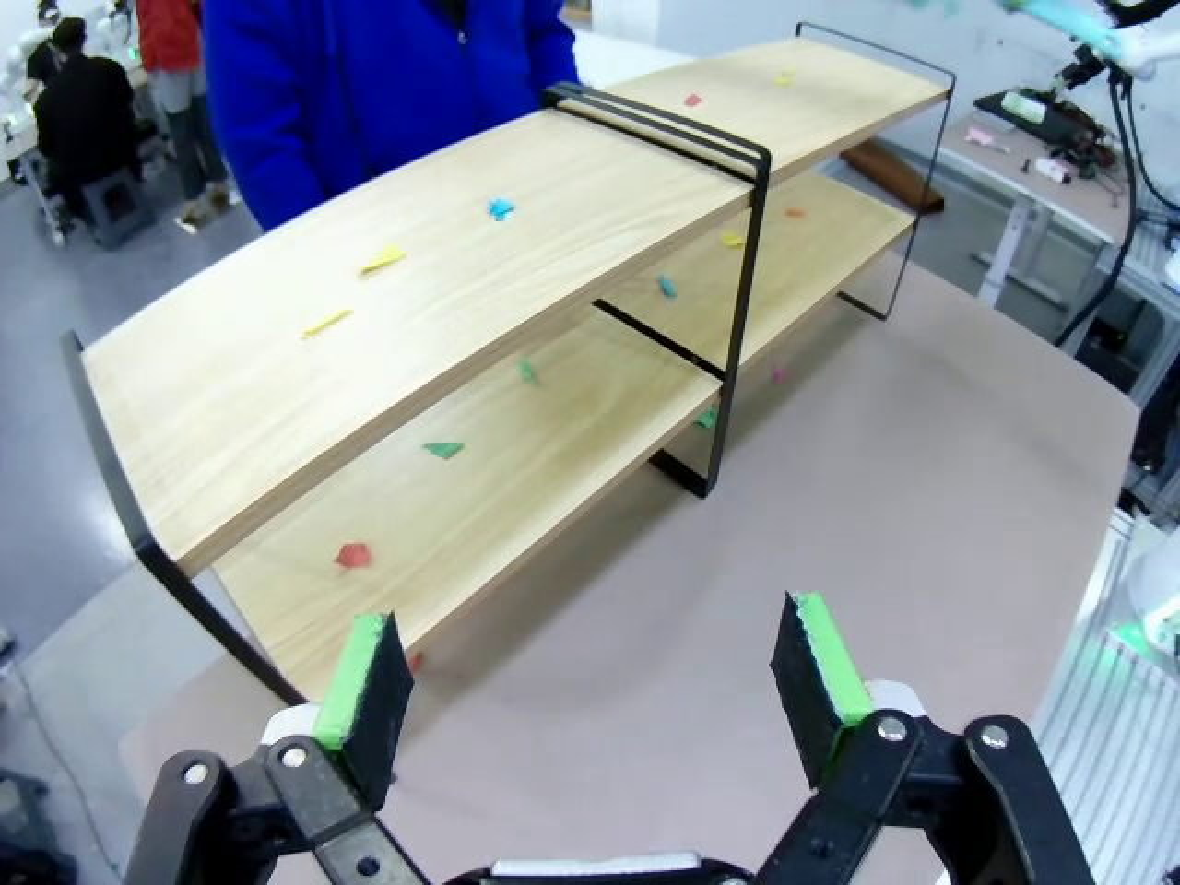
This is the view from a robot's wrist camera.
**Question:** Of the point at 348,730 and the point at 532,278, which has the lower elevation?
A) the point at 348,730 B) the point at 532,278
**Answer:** B) the point at 532,278

